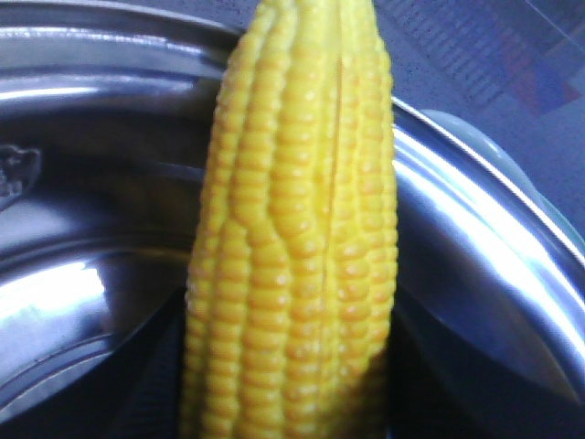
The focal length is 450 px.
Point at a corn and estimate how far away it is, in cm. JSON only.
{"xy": [293, 264], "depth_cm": 8.3}
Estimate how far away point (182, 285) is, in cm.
15.6
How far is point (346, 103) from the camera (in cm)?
8.9
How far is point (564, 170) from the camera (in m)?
0.450
